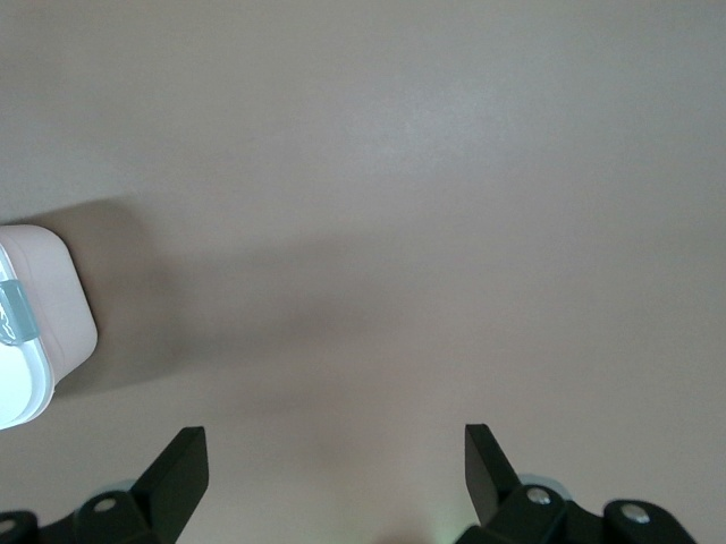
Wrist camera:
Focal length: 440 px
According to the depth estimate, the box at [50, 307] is 503 millimetres from the camera.
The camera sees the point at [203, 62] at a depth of 530 millimetres.
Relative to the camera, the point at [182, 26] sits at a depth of 521 millimetres.
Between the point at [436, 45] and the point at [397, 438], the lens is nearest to the point at [436, 45].
